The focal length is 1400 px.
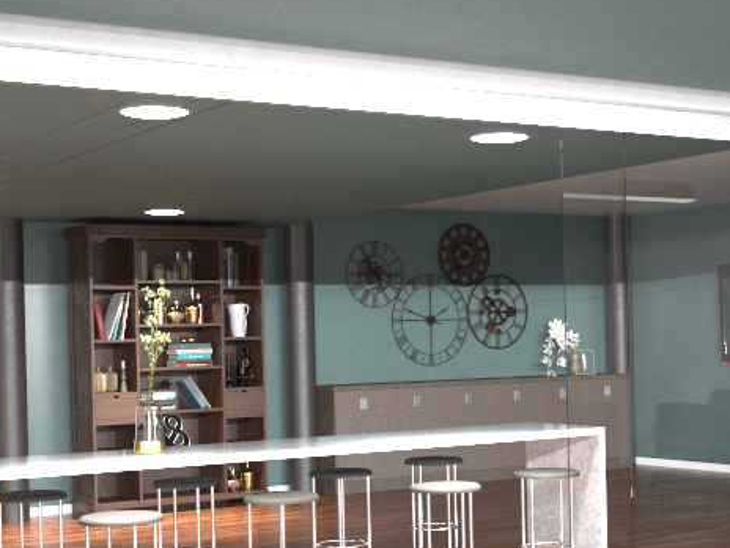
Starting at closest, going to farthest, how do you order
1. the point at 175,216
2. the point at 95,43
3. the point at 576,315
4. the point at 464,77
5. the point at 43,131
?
the point at 95,43 < the point at 464,77 < the point at 576,315 < the point at 43,131 < the point at 175,216

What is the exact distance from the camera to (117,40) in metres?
3.86

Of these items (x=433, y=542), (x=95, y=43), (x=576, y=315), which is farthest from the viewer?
(x=433, y=542)

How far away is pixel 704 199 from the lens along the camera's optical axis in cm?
509

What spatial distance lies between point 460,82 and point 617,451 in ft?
4.63

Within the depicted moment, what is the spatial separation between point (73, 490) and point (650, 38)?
6.73 meters

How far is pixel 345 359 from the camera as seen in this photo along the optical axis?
434 inches

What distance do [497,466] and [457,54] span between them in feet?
24.1

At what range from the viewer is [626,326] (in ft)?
16.0

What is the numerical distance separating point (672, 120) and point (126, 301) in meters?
5.47

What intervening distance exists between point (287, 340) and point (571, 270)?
6011 millimetres

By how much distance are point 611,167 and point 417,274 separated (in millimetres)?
6548

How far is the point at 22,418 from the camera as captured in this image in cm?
946

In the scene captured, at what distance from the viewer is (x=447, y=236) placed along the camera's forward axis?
11.6 metres

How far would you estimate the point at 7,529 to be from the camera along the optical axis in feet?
29.6

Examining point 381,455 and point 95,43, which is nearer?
point 95,43

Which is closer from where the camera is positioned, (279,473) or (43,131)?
(43,131)

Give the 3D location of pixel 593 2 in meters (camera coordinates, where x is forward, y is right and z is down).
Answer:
(3.64, 0.60, -0.70)

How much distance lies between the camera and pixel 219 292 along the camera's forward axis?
9962mm

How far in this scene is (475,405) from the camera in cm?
1114

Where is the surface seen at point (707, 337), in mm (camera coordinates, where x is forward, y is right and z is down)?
(5068, 1258, 234)

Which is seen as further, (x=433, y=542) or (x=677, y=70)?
(x=433, y=542)

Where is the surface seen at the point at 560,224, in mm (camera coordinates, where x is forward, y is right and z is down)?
(12200, 1720, -434)
